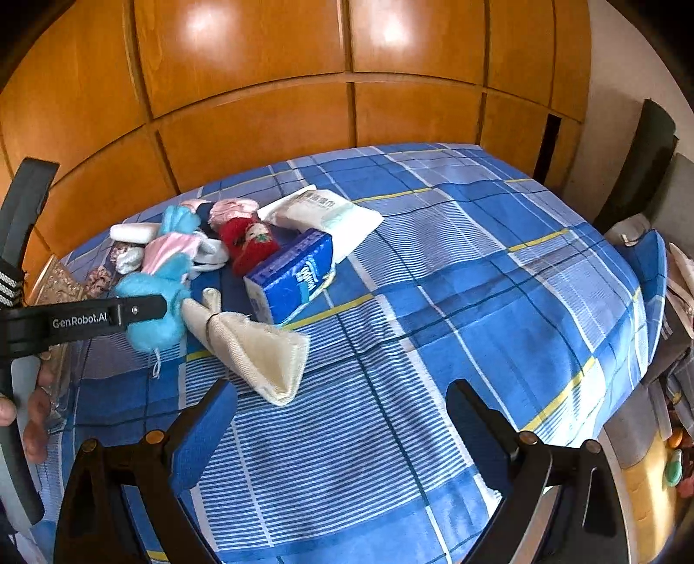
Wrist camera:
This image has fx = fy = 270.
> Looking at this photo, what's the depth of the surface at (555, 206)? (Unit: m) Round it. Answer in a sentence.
The camera is 0.34 m from the surface at (555, 206).
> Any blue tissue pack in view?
yes
